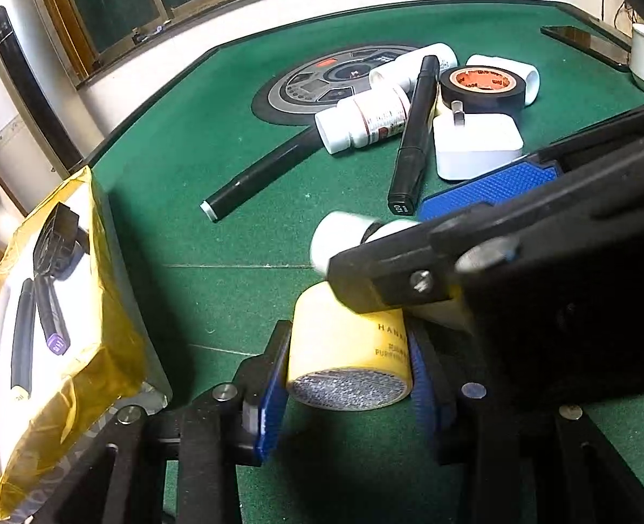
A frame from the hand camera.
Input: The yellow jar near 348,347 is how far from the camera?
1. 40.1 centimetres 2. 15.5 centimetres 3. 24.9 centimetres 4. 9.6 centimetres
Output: 4
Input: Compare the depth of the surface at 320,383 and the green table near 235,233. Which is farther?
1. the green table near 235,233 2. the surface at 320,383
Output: 1
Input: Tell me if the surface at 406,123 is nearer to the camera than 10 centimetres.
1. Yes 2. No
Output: 2
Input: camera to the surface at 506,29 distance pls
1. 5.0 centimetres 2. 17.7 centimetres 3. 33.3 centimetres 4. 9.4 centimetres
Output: 3
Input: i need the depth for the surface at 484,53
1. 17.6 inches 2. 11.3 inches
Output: 2
